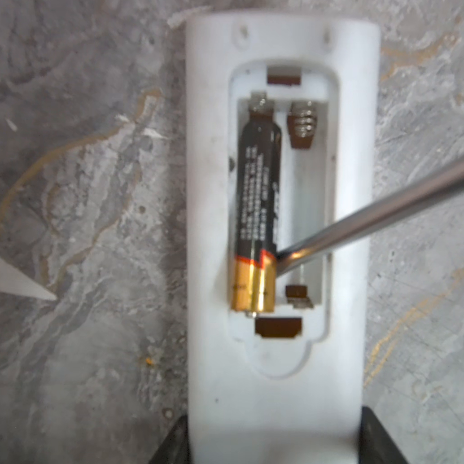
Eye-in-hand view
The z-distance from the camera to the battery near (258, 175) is 7.0 cm.
